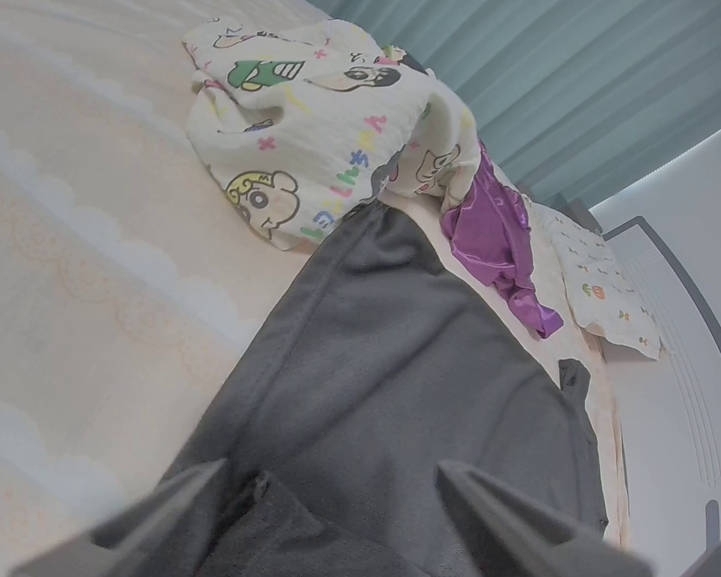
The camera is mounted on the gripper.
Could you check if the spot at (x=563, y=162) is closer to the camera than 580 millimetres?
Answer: no
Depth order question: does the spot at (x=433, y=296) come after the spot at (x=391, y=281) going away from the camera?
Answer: yes
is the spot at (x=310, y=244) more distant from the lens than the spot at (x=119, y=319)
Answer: yes
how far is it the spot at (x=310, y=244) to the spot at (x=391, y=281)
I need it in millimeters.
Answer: 52
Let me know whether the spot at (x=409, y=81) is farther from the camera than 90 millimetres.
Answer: yes
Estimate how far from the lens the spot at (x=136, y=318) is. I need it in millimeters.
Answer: 82
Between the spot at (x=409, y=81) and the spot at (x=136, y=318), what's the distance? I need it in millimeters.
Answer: 165
